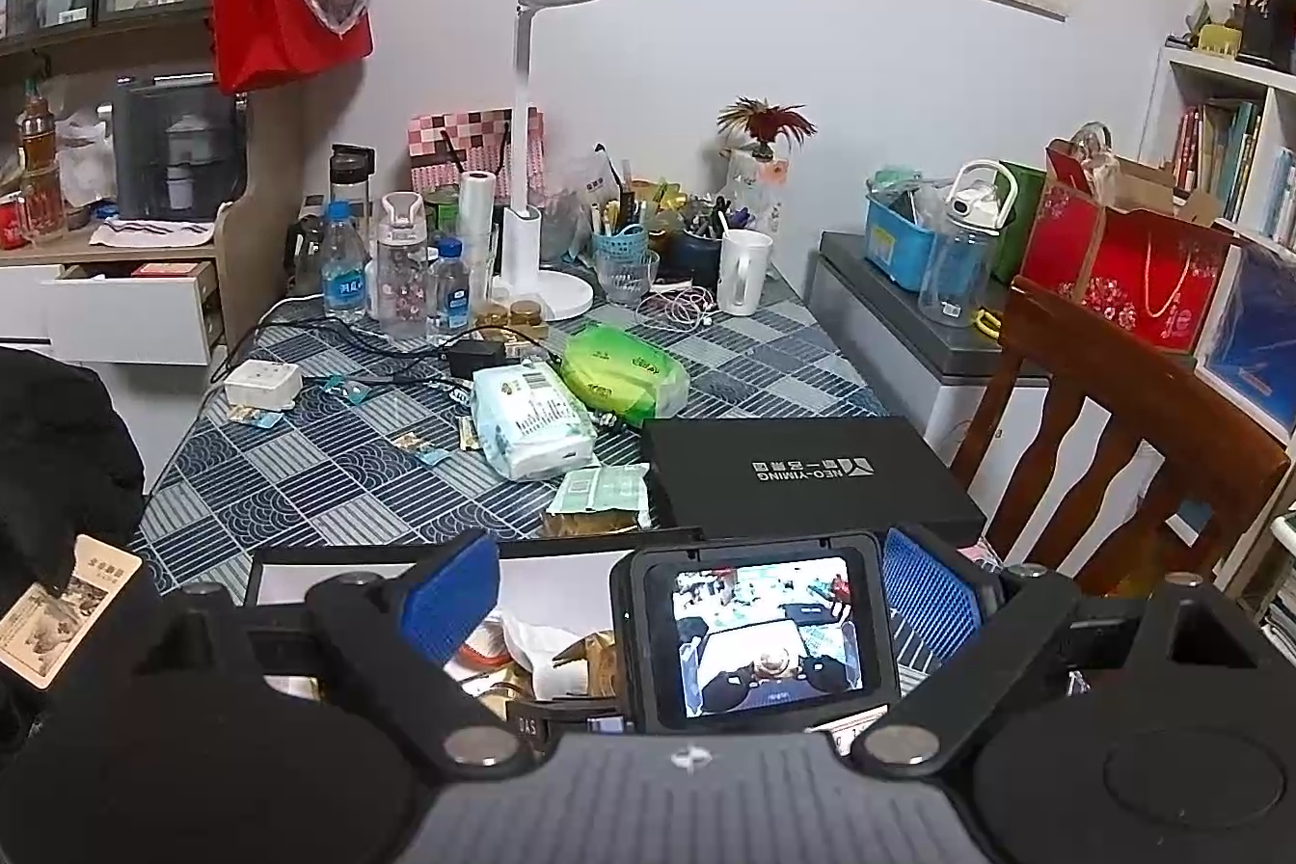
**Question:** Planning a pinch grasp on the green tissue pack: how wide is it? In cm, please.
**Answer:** 8.8 centimeters

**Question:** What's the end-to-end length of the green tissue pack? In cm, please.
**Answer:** 15.1 centimeters

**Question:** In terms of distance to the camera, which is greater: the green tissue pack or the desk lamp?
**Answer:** the desk lamp

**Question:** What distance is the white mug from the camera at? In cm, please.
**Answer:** 107.8 centimeters

